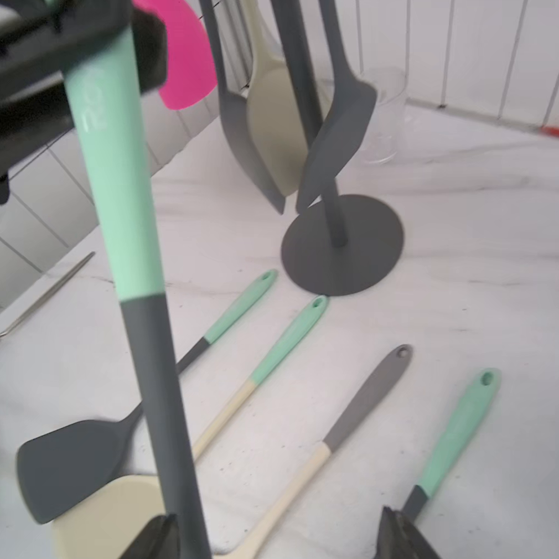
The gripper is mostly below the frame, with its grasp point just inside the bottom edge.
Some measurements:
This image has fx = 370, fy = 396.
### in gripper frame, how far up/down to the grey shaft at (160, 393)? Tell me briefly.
Go 2.7 cm up.

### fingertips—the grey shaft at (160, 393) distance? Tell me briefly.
Estimated at 4.6 cm.

